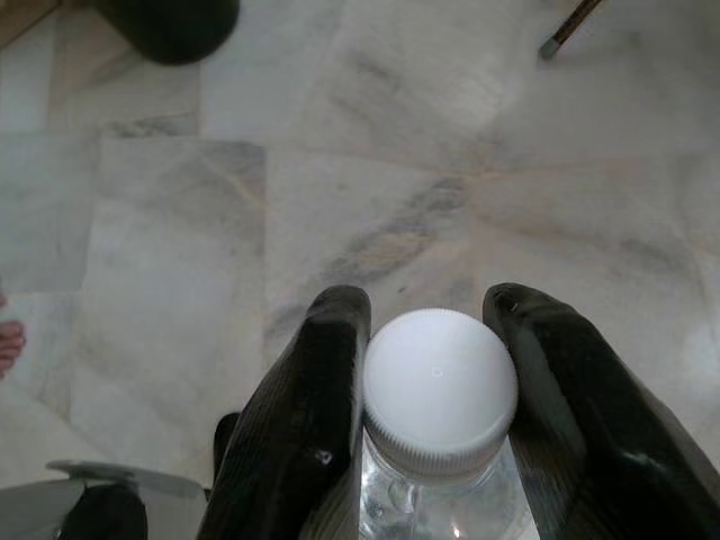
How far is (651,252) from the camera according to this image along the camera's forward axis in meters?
0.734

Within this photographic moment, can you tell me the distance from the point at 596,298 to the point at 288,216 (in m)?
0.518

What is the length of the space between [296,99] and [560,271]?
552 mm

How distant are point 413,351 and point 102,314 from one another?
83.8cm

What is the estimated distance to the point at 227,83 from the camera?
0.871 metres

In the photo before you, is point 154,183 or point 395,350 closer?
point 395,350

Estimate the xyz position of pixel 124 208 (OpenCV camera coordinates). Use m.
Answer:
(-0.432, -0.101, 0.837)

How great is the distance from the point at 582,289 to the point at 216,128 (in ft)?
2.291

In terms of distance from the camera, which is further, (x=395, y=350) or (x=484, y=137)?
(x=484, y=137)

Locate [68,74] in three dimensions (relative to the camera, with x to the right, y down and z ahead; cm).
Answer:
(-58.9, -38.2, 92.2)

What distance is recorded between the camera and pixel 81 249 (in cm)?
82.9

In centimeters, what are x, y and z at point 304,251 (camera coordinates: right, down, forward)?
(-9.1, -2.0, 76.1)

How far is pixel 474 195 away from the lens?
0.758 m

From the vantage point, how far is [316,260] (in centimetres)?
75.4

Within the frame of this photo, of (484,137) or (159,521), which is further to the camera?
(484,137)

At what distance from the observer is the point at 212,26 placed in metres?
0.851

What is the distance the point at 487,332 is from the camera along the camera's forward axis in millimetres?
83

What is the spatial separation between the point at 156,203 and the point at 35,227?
0.248m

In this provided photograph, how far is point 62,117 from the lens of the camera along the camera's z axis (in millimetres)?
903

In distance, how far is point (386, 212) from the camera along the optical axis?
76.1 centimetres

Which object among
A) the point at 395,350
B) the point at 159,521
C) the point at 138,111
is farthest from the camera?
the point at 138,111

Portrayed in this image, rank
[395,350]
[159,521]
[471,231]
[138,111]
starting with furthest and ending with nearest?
[138,111] > [471,231] > [159,521] > [395,350]

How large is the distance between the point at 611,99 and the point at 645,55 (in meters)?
0.121
